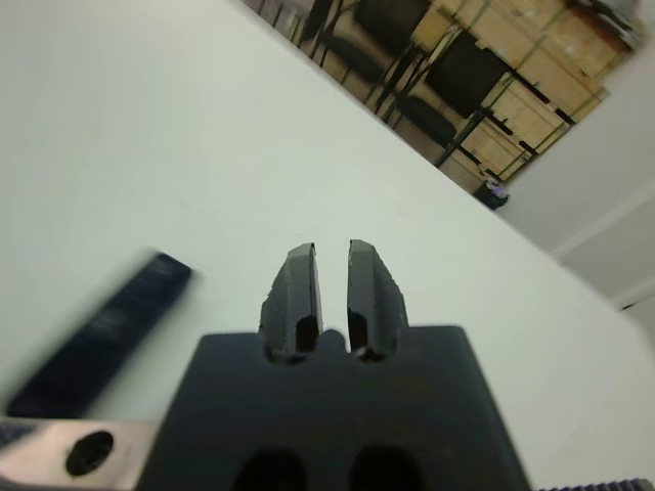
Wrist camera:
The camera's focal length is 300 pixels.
Q1. How far does the spot at [394, 28] sit from the spot at [610, 252]? Report lengths in meters. No need to be exact.
A1. 2.2 m

Q2. How far is the spot at [464, 130] from me, looking through this camera? Report lengths in meters. No need to be exact.
A2. 2.2 m

Q3. How far is the spot at [143, 91] from the spot at [219, 28]? Report lengths in meters. No need to be exact.
A3. 0.2 m

